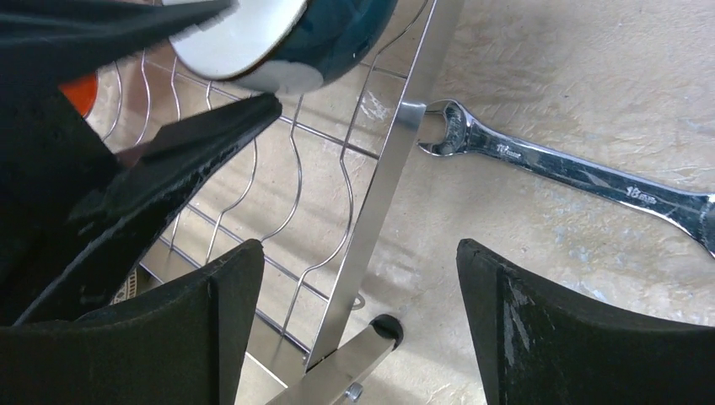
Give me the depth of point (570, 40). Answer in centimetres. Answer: about 18.0 centimetres
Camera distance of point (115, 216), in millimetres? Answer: about 115 millimetres
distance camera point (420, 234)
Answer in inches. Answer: about 8.9 inches
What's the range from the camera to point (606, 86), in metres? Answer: about 0.175 metres
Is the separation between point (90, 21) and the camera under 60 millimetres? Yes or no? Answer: no
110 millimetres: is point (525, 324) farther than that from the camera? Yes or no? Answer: no
